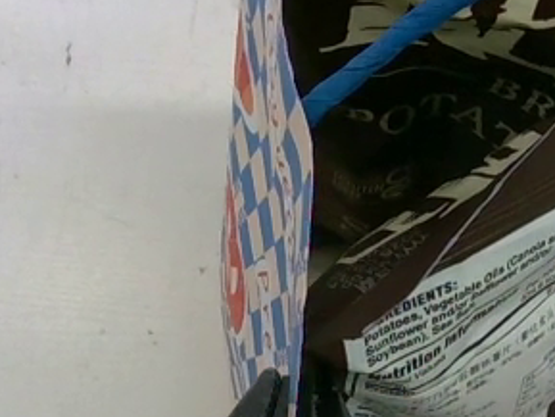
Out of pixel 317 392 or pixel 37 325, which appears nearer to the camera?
pixel 317 392

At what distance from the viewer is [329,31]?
18.1cm

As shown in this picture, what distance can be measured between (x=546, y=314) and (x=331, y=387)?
55 mm

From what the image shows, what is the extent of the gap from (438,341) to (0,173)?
28.7 centimetres

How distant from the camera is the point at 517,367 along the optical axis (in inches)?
6.30

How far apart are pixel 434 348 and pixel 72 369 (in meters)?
0.26

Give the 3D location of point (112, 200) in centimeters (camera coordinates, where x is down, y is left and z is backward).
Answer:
(-0.3, 7.9, -37.2)

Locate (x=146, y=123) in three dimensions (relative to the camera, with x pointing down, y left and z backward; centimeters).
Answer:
(-4.0, 6.4, -38.2)

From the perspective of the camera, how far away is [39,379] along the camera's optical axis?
1.152 ft

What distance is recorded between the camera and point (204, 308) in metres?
0.36

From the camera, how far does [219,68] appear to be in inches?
15.40

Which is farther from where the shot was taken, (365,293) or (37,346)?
(37,346)

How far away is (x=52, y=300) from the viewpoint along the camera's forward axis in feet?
1.18

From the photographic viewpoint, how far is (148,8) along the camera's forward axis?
39.5 centimetres

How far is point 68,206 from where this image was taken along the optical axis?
37.0 cm

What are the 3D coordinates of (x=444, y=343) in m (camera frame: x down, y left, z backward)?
(0.025, -0.032, -0.138)

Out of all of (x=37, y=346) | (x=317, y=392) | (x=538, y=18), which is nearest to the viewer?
(x=317, y=392)

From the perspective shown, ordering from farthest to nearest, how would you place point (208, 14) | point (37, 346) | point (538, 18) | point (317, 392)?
point (208, 14) → point (37, 346) → point (538, 18) → point (317, 392)

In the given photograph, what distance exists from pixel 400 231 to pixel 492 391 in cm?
4.7

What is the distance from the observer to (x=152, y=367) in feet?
1.17

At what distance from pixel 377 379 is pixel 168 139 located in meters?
0.27

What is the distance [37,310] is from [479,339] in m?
0.26
